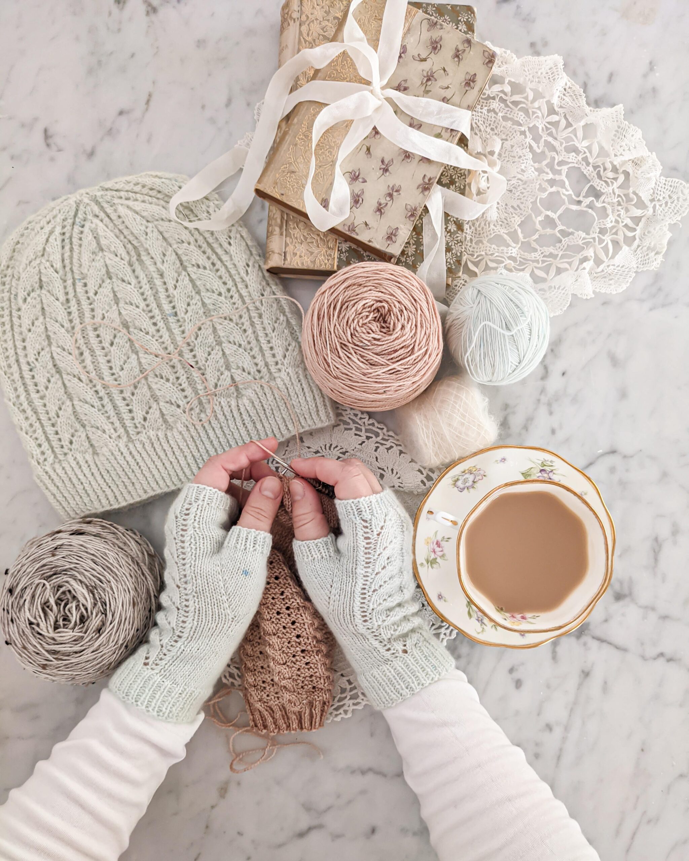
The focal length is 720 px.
From the viewpoint of this photo, the tea saucer is 486 millimeters away.
The distance from the camera to the pale blue fingerless mitt at pixel (195, 606) is 493 millimeters.
From the lens, the white crochet lace doily at pixel (390, 475) is about 538 millimeters away.
In this image, the depth of the point at (397, 64) is roughly 498 millimeters.
In camera coordinates, the floral teacup has a depth of 473 millimeters.
The camera sees the point at (574, 387) at a depth of 560 millimeters.
Looking through the camera, the point at (92, 252) is about 530 millimeters away.
